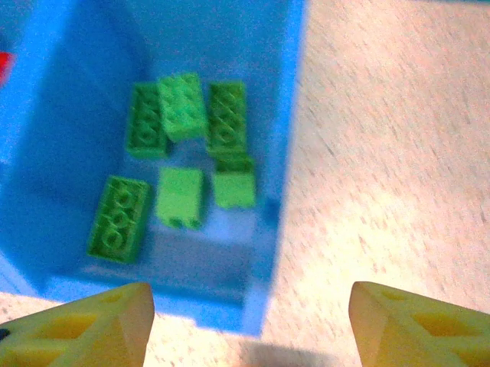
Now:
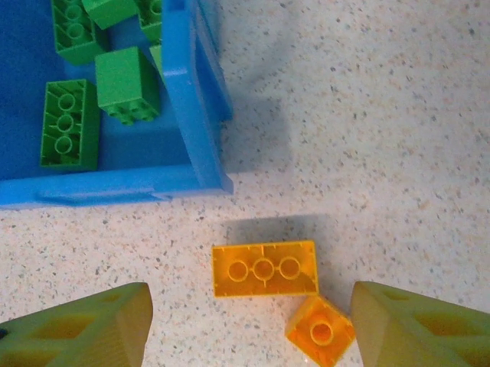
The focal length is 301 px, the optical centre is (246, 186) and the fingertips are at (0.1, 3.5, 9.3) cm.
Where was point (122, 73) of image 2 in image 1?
[183, 191]
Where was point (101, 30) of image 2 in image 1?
[171, 142]
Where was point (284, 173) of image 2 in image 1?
[304, 308]
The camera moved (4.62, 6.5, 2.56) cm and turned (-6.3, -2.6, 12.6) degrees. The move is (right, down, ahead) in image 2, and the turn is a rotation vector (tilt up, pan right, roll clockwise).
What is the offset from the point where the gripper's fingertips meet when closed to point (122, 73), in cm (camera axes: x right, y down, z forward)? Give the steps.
In image 1: (183, 191)
Lens distortion: small
With the camera's turn undone = (183, 191) rotated by (6.3, 2.6, -12.6) degrees = (196, 170)
Parallax in y = 170 - 73 = 97 px
Pixels from centre = 170 - 186 = -16 px
Depth = (focal length * move down - pixels from centre * move ahead) / parallax = (301 * 6.5 - (-16) * 2.56) / 97 = (1956.5 - (-40.96)) / 97 = 1997.46 / 97 = 20.6 cm
Right of the camera ~ -8.6 cm
Down from the camera ~ -7.9 cm
Offset = (right, down, depth) - fingertips = (-8.6, -7.9, 20.6) - (0.1, 3.5, 9.3) = (-8.7, -11.4, 11.3) cm
Is that point where the fingertips would close? no
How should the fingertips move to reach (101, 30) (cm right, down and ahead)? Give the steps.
In image 1: (171, 142)
Lens distortion: small
With the camera's turn undone = (171, 142) rotated by (6.3, 2.6, -12.6) degrees = (173, 125)
Parallax in y = 125 - 30 = 95 px
Pixels from centre = 125 - 186 = -61 px
Depth = (focal length * move down - pixels from centre * move ahead) / parallax = (301 * 6.5 - (-61) * 2.56) / 95 = (1956.5 - (-156.16)) / 95 = 2112.66 / 95 = 22.2 cm
Right of the camera ~ -10.9 cm
Down from the camera ~ -11.7 cm
Offset = (right, down, depth) - fingertips = (-10.9, -11.7, 22.2) - (0.1, 3.5, 9.3) = (-11.0, -15.2, 12.9) cm
Is that point where the fingertips would close? no
